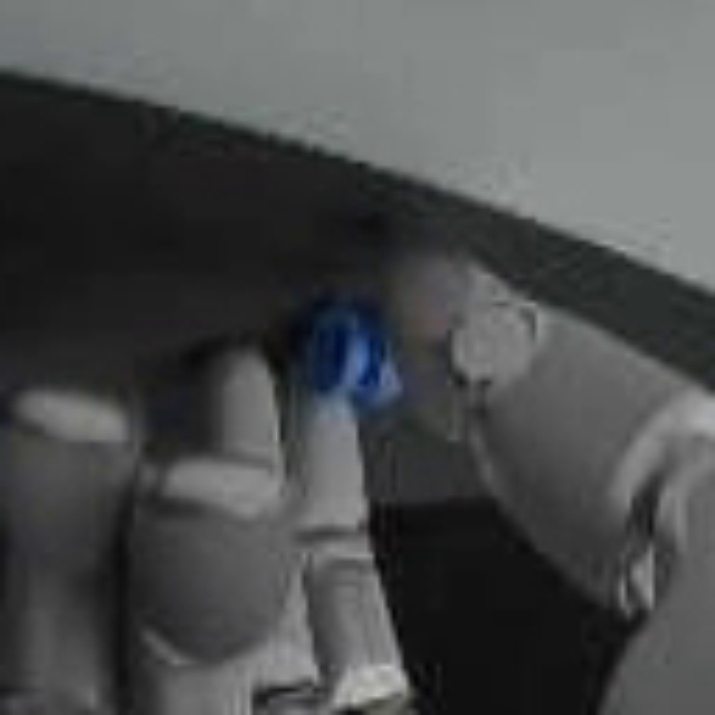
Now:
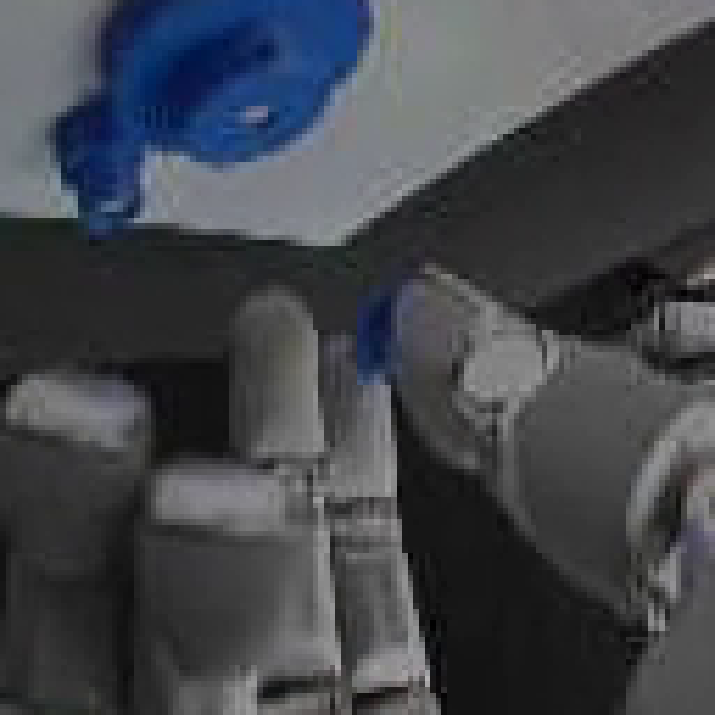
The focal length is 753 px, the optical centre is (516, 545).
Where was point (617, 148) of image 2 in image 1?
out of view
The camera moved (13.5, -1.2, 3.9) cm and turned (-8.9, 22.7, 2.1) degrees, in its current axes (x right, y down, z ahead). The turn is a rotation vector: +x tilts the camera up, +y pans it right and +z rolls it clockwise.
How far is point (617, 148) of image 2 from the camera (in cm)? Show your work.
In image 1: out of view, so can't triangulate
Depth by eye ≈ 36.5 cm
